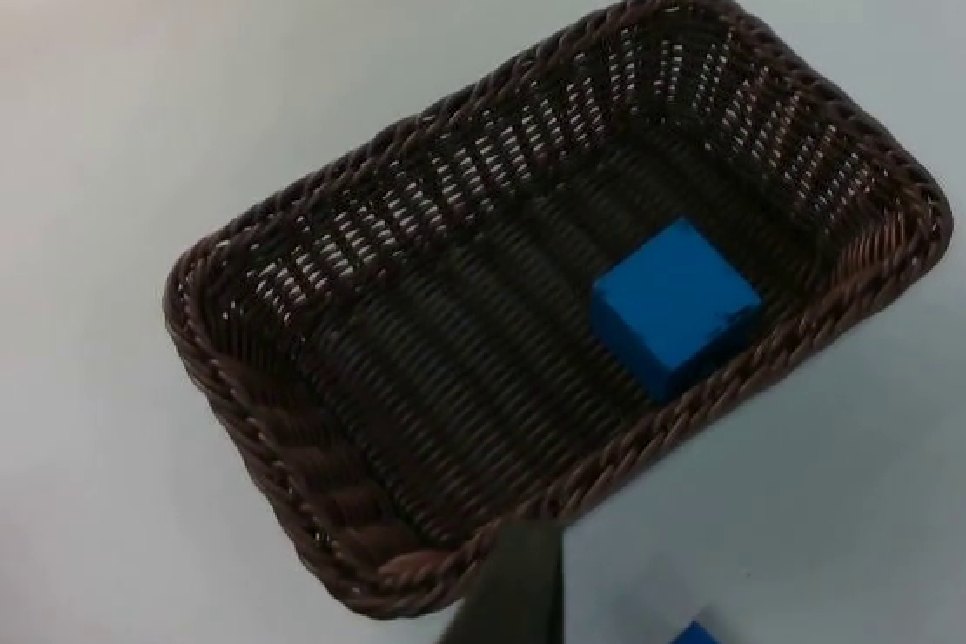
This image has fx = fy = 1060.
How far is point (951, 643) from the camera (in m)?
0.422
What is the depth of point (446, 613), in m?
0.435
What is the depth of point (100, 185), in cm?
54.1
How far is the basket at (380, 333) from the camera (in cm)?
44.3
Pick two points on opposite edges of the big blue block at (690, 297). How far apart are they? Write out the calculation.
Actual span ≈ 6.5 cm
Opposite edges: (615, 356), (731, 266)
Span in the image = √((731 − 615)² + (356 − 266)²) = 147 px
